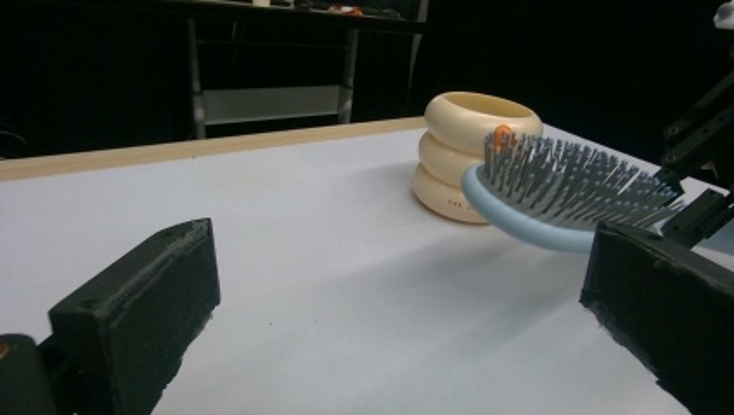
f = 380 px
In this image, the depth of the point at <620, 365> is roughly 22.7 cm.
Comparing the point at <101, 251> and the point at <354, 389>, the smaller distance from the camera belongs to the point at <354, 389>.
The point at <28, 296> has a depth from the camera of 21.1 cm.
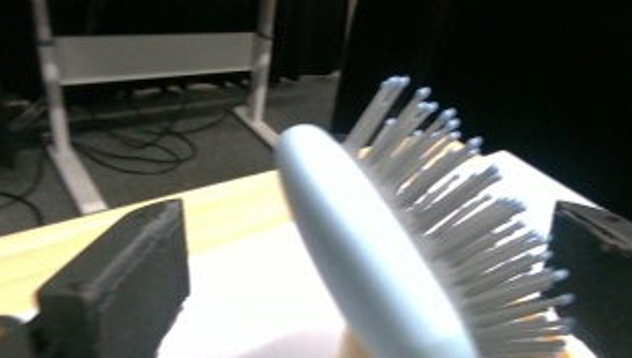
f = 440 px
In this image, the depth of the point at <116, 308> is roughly 6.6 cm.
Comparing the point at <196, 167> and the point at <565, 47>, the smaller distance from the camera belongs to the point at <565, 47>.
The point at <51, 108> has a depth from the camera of 133.7 cm.
